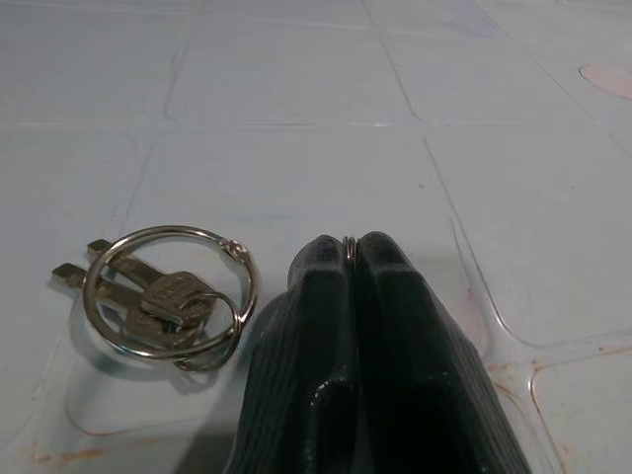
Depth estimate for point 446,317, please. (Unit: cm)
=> 6.9 centimeters
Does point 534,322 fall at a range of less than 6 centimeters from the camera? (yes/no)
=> No
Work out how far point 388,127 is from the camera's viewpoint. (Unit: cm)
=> 17.5 centimeters
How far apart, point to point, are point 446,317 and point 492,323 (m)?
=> 0.050 meters
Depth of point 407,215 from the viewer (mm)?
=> 136 millimeters
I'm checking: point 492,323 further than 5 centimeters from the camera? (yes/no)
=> Yes
